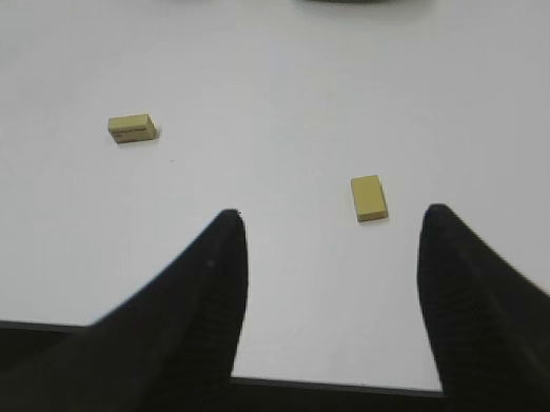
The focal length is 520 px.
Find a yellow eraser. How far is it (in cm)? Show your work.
Position in the image: (369, 195)
Edges: (365, 177), (373, 220)
Span in the image = sqrt((373 - 365)^2 + (220 - 177)^2) = 44 px
Physical span ≈ 3.2 cm
Distance from the camera = focal length * physical span / span in the image = 520 * 3.2 / 44 = 37.8 cm
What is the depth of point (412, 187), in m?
0.388
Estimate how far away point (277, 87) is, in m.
0.459
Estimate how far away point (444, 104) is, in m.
0.437
